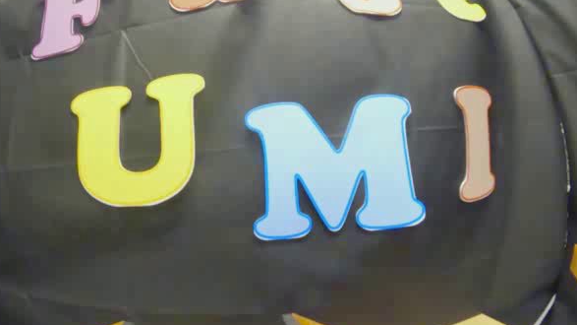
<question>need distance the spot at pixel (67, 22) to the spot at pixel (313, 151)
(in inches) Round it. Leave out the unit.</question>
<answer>34</answer>
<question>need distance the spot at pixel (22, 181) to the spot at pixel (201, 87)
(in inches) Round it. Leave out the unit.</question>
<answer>22</answer>
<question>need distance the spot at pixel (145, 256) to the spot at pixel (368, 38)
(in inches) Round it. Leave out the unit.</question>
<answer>33</answer>
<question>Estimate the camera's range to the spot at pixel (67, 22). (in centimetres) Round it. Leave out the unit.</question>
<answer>72</answer>
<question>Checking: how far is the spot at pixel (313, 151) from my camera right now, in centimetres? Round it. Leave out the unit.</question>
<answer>71</answer>
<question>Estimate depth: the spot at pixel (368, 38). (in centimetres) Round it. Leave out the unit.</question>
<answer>78</answer>
